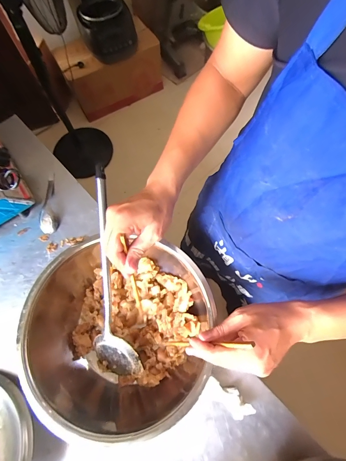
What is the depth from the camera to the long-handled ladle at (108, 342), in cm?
49.2
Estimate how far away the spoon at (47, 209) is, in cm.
65.4
